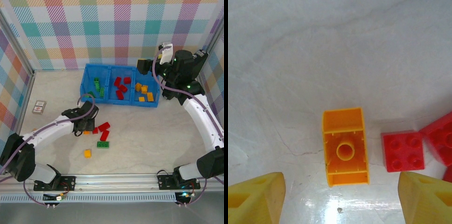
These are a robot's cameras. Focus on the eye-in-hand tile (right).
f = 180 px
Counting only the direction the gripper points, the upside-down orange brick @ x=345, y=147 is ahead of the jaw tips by 5 centimetres.
